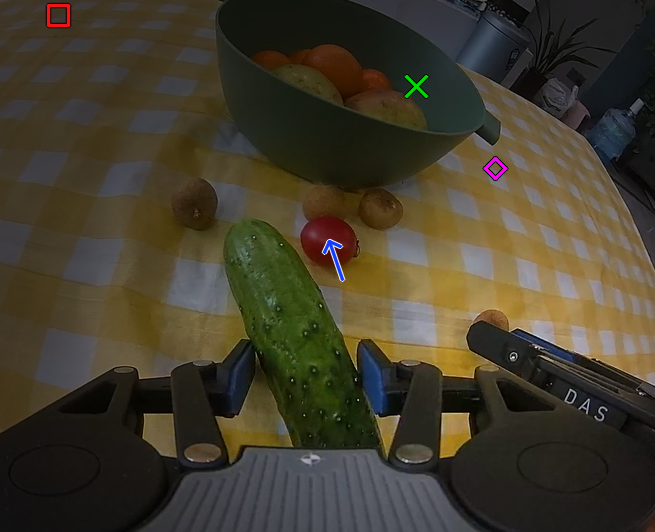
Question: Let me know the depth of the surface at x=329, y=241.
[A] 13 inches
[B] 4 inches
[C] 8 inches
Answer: C

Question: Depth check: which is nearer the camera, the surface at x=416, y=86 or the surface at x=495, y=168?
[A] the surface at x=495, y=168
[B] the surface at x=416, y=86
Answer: B

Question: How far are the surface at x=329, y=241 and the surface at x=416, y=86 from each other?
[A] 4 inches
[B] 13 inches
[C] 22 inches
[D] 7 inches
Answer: D

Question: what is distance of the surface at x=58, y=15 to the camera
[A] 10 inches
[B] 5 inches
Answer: A

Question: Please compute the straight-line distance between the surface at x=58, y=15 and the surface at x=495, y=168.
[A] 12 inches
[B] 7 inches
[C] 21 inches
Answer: C

